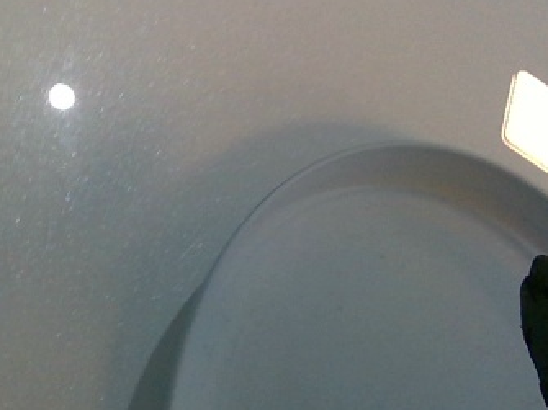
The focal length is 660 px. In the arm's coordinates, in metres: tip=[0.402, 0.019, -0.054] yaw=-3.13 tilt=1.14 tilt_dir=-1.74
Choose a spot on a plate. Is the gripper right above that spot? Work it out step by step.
Plate: pixel (354, 378)
Where the gripper would land: (68, 406)
Error right in the image ≈ 0.097 m
Error up in the image ≈ 0.016 m
Image right, in the arm's axes = (cos(yaw), sin(yaw)) = (cos(-3.13), sin(-3.13)) = (-1.000, -0.012)
Image up, in the arm's axes = (-sin(yaw), cos(yaw)) = (0.012, -1.000)
Move = error right * image right + error up * image up = 0.097 * (-1.000, -0.012) + 0.016 * (0.012, -1.000) = (-0.097, -0.017) m
Goal = tip + move = (0.402, 0.019) + (-0.097, -0.017) = (0.305, 0.002) m
Length of the move = sqrt((-0.097)^2 + (-0.017)^2) = 0.098 m
Lined up (within 0.02 m)? 0.098 >= 0.02, so no
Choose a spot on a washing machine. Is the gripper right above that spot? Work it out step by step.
Washing machine: pixel (190, 23)
Where the gripper would land: (68, 406)
Error right in the image ≈ 0.031 m
Error up in the image ≈ 0.154 m
Image right, in the arm's axes = (cos(yaw), sin(yaw)) = (cos(-3.13), sin(-3.13)) = (-1.000, -0.012)
Image up, in the arm's axes = (-sin(yaw), cos(yaw)) = (0.012, -1.000)
Move = error right * image right + error up * image up = 0.031 * (-1.000, -0.012) + 0.154 * (0.012, -1.000) = (-0.029, -0.154) m
Goal = tip + move = (0.402, 0.019) + (-0.029, -0.154) = (0.373, -0.135) m
Length of the move = sqrt((-0.029)^2 + (-0.154)^2) = 0.157 m
Lined up (within 0.02 m)? 0.157 >= 0.02, so no
